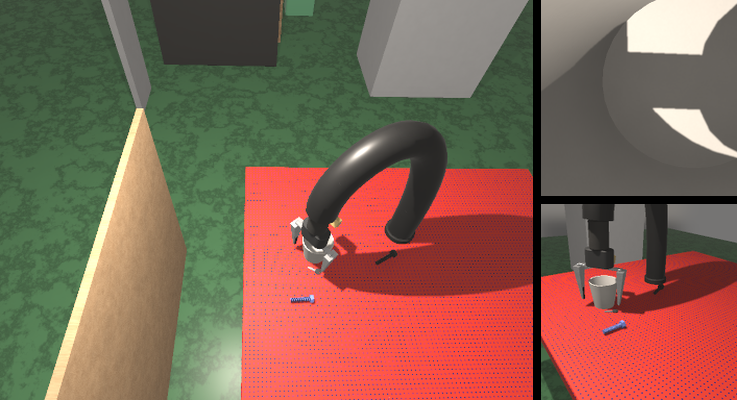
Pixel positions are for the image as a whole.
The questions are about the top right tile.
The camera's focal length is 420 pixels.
1. Estimate depth: the cup at pixel [696, 155]. Report lengths in centimetres. No need to be exact. Say it as you would aloud.
Fourteen centimetres.
2. How much is the distance from the surface at [622, 165] to the surface at [685, 146], in centimetres? No need to be exact. Say it as you would aloud.
Two centimetres.
3. Not the pixel distance, the real one: how far is the surface at [584, 107] from the cup at pixel [696, 155], in centimetres? No need to be exact. Say it as you would aloud.
Four centimetres.
4. Give me the range from the camera to the surface at [601, 157]. Report lengths in centimetres. No need to be exact. Say it as you would aloud.
Twelve centimetres.
5. Tell me how far into the scene the surface at [734, 107] sits, measured from the camera. Report lengths in centimetres. No need to be exact. Say it as you would aloud.
Thirteen centimetres.
6. Estimate depth: the surface at [622, 165]. Report lengths in centimetres. No need to be exact. Say it as you would aloud.
Thirteen centimetres.
